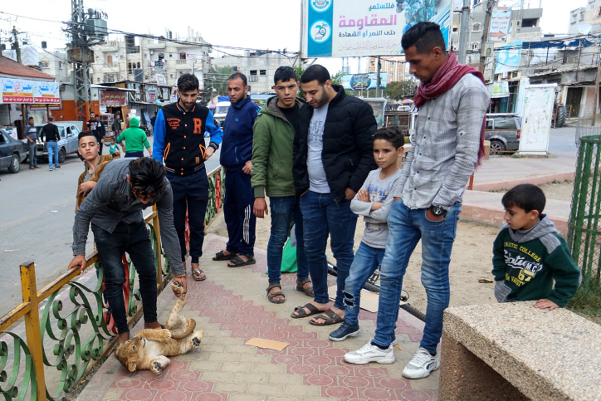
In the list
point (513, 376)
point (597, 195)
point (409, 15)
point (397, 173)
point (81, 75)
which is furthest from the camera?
point (81, 75)

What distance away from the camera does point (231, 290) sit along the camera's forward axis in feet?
14.0

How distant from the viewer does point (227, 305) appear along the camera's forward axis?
3.94 meters

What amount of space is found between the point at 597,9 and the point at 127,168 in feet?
185

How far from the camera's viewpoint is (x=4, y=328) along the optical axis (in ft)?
6.70

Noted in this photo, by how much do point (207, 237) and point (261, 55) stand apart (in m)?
56.8

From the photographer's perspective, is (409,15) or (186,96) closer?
(186,96)

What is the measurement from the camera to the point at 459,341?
232cm

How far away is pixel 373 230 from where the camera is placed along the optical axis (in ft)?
10.2

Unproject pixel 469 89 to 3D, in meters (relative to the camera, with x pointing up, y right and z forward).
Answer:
(0.58, 0.88, 2.39)

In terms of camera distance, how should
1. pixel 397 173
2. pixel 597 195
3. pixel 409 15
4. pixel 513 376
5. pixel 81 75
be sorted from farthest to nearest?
pixel 81 75, pixel 409 15, pixel 597 195, pixel 397 173, pixel 513 376

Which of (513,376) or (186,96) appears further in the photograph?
(186,96)

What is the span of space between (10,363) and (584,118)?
5.59 metres

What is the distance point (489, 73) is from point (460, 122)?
164 ft

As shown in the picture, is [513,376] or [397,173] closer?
[513,376]

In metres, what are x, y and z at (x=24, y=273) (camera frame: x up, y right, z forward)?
(-0.35, -1.33, 2.22)

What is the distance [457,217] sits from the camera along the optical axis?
2.64 meters

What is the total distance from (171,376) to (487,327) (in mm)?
1876

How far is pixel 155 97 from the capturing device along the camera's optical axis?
4344 centimetres

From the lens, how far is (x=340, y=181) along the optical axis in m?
3.24

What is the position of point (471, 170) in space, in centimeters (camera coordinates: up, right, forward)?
(16, 90, 243)

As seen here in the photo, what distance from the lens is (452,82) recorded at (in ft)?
7.98

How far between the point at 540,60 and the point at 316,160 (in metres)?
45.3
